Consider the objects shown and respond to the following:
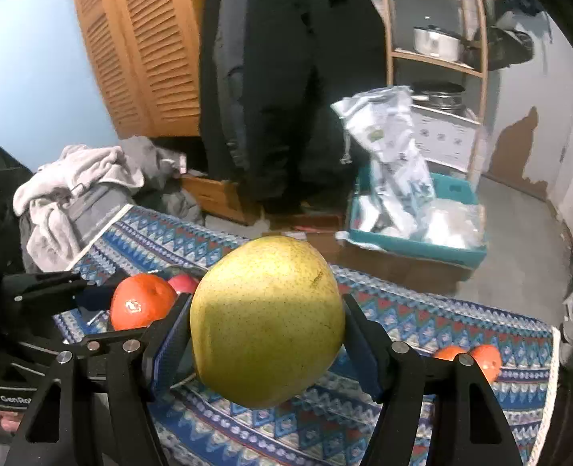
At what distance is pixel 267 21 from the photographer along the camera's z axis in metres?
0.40

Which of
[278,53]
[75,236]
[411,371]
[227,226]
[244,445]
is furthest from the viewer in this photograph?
[227,226]

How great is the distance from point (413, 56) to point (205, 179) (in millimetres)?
905

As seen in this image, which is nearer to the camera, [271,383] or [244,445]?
[271,383]

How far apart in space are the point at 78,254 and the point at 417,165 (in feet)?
3.15

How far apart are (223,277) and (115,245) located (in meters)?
0.61

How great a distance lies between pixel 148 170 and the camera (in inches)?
32.03

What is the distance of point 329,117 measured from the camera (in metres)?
0.55

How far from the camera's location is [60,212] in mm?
458

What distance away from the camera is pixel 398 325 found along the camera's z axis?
0.34 m

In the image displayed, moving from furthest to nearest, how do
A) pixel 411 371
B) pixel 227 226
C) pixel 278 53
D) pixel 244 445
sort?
pixel 227 226
pixel 278 53
pixel 244 445
pixel 411 371

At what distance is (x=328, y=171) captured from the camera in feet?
2.14

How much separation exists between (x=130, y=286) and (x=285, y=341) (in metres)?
0.10

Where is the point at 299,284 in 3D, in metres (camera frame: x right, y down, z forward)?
(0.005, 0.019, 0.089)

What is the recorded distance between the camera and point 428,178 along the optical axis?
585 millimetres

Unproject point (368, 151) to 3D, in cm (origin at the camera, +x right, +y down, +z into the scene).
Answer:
(18.1, -17.5, 49.8)

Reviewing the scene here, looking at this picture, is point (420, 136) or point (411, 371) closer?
point (411, 371)

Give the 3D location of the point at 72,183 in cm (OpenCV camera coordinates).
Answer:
(-60.3, -14.4, 49.4)

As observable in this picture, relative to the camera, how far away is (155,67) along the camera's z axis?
0.64 meters

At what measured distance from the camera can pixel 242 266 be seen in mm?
96

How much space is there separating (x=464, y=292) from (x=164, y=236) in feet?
3.28

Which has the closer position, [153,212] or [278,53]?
[278,53]

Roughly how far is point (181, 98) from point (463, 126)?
899 mm
